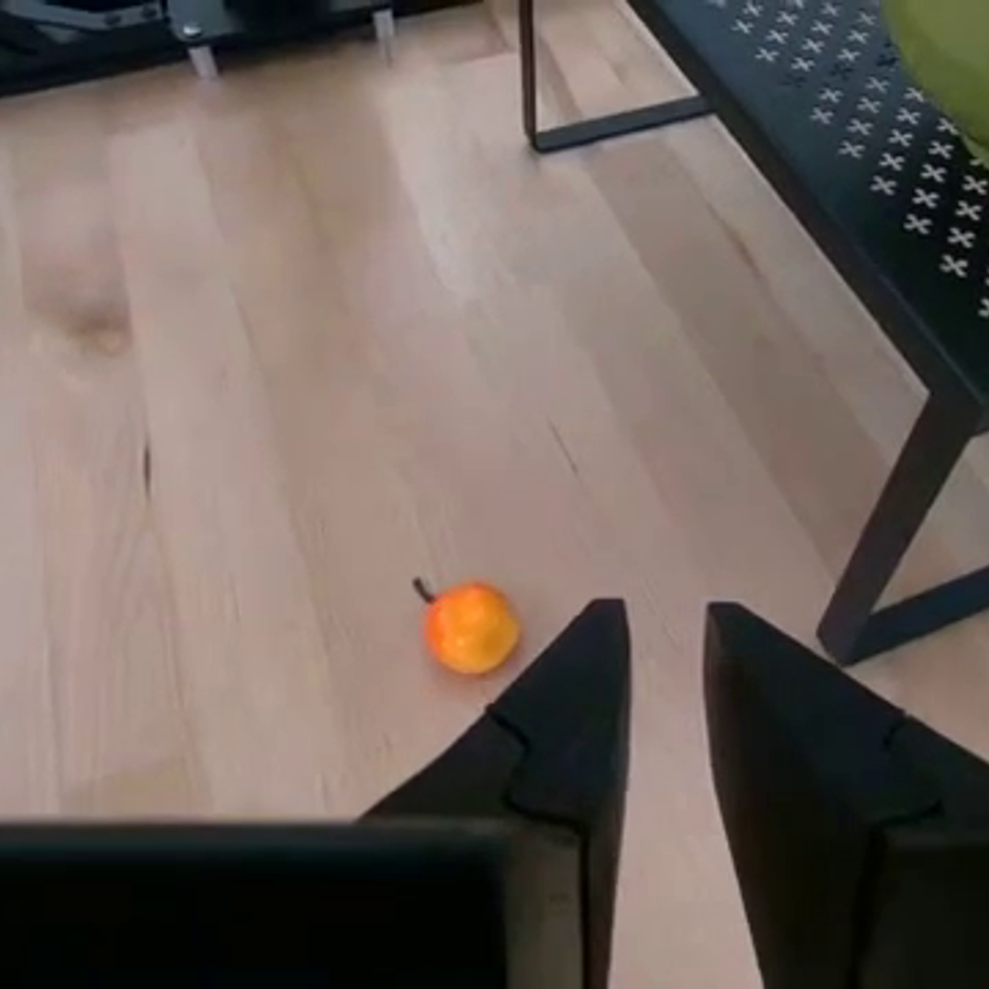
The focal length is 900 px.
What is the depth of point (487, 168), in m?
0.471
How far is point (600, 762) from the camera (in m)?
0.067
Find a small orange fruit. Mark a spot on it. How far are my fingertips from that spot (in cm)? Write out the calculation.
Where the fingertips would meet: pixel (676, 643), depth ~ 10.9 cm
Small orange fruit: pixel (473, 627), depth ~ 30.3 cm
Forward = object depth - fingertip depth = 30.3 - 10.9 = 19.4 cm
Right of the fingertips ~ -5.0 cm
Down from the fingertips ~ 2.8 cm
Straight-line distance = sqrt(forward**2 + right**2 + down**2) = sqrt(19.4**2 + (-5.0)**2 + 2.8**2) = 20.2 cm
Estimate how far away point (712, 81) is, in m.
0.263
